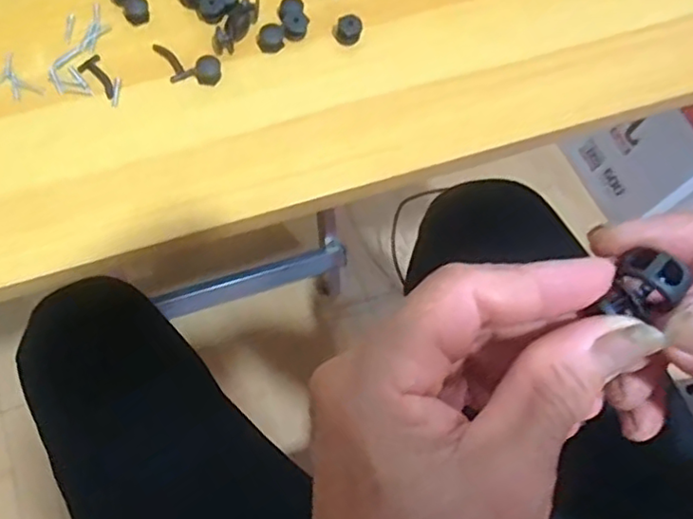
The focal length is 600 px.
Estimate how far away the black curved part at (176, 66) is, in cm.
32.5
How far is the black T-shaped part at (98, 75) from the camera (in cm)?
32.0
